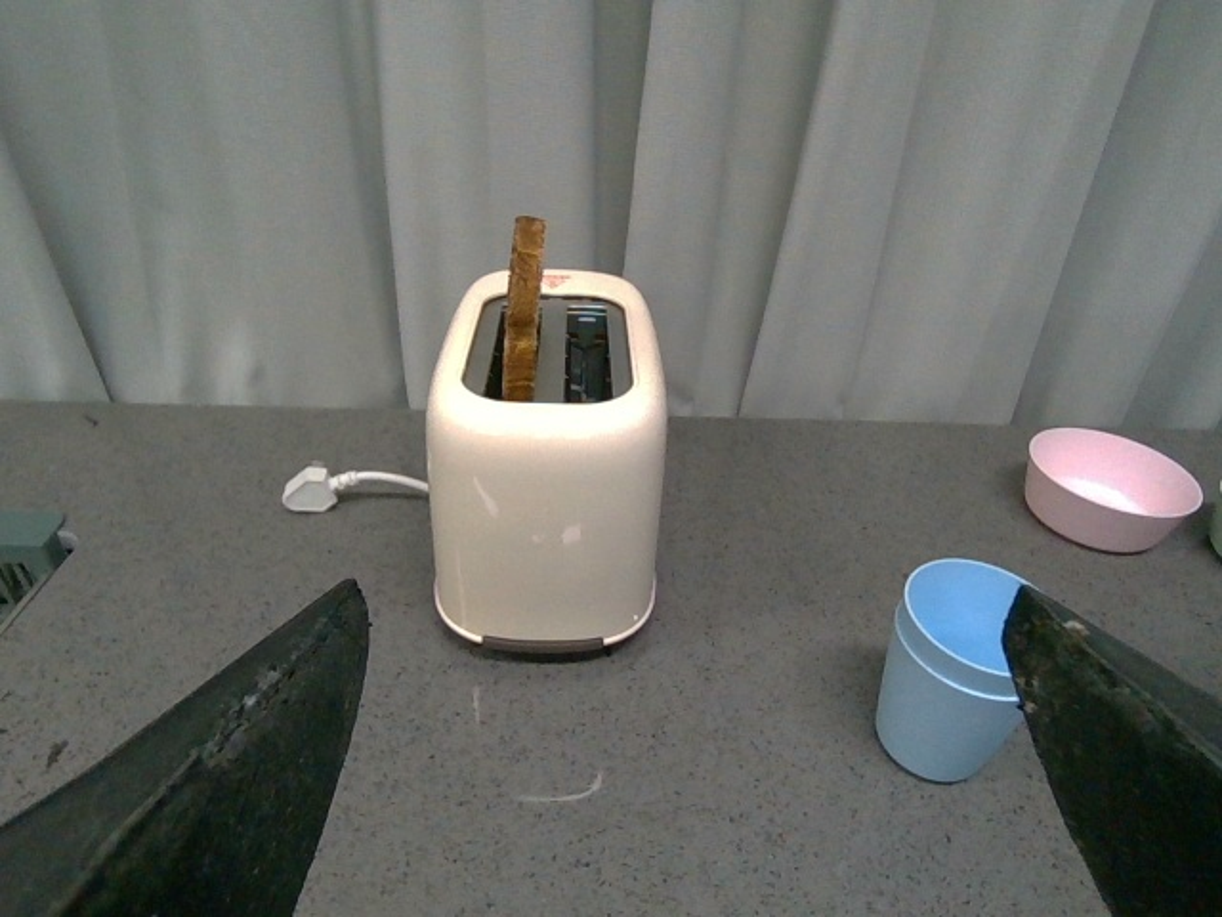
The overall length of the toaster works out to 10 inches.
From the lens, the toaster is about 15 inches away.
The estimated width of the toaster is 5 inches.
